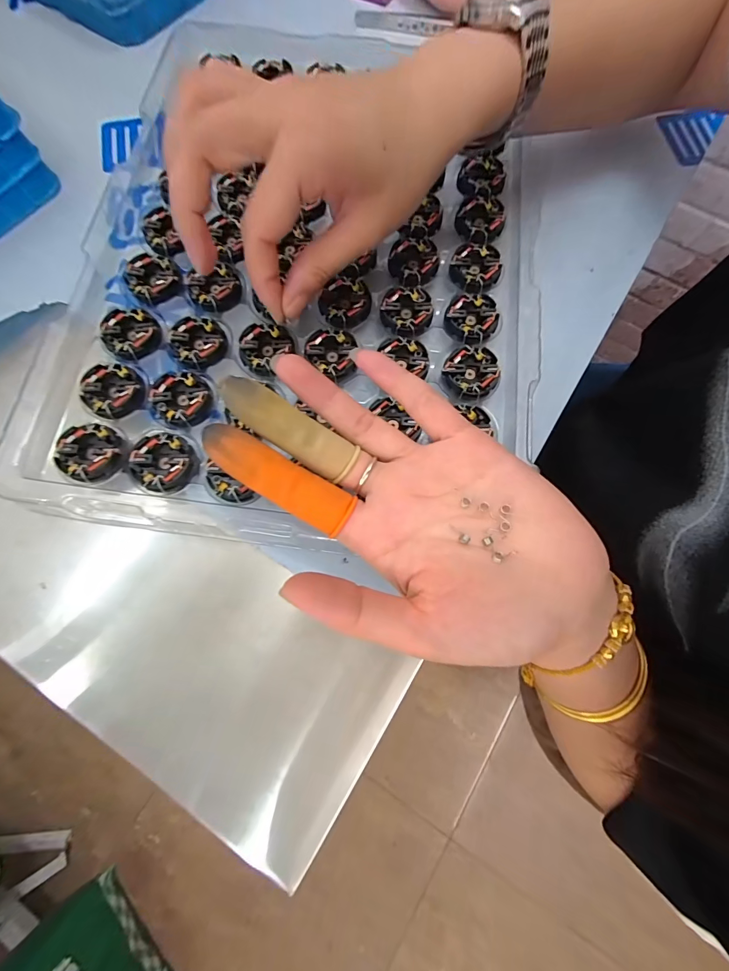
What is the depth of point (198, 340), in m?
0.217
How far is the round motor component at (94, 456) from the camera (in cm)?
20.1
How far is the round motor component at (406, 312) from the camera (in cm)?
22.8
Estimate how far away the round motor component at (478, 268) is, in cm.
23.8
